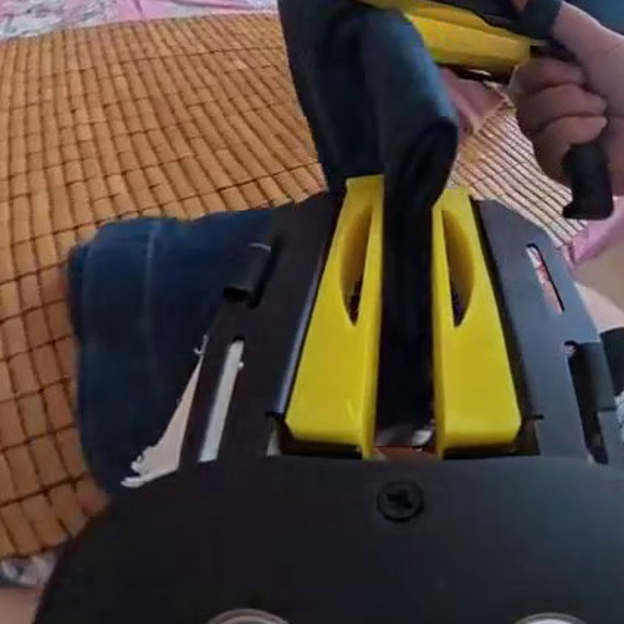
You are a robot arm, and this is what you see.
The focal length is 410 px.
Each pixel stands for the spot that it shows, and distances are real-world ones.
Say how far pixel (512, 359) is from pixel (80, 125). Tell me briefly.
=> ~61.1 cm
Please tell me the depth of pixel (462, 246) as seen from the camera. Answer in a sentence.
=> I'd say 9.2 cm.
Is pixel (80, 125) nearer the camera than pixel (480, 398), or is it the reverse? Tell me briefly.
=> Pixel (480, 398).
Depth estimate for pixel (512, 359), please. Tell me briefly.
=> Roughly 7.2 cm from the viewpoint.
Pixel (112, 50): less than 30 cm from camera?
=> no
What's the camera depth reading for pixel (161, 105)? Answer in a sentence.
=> Pixel (161, 105) sits about 55.3 cm away.
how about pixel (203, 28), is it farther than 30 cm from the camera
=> yes
